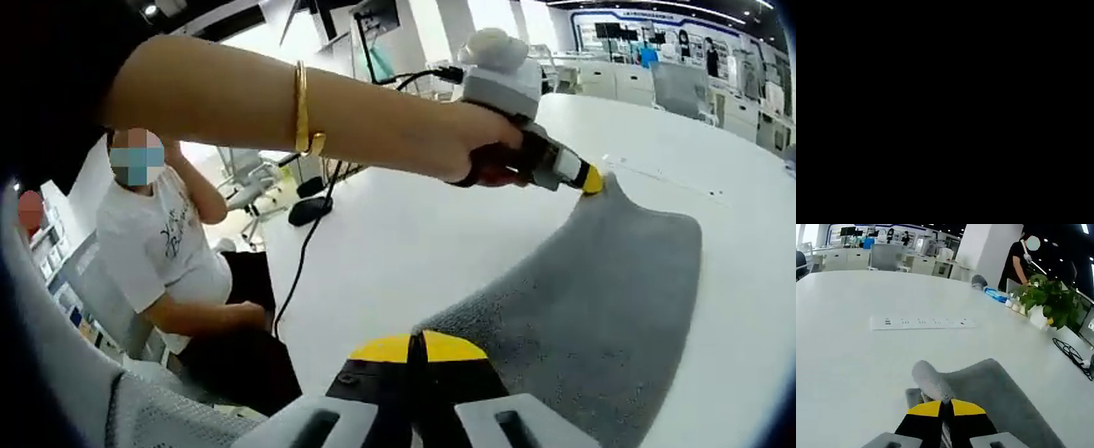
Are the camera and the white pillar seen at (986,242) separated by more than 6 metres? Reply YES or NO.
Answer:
NO
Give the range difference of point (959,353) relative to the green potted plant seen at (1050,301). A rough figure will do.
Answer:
-0.24 metres
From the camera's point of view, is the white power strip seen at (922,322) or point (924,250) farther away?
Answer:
Point (924,250)
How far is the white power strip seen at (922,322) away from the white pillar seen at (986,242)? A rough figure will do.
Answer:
3.18 metres
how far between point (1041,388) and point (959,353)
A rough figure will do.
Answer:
0.21 metres
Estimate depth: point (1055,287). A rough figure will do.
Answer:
0.50 metres
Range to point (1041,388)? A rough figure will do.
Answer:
0.25 metres
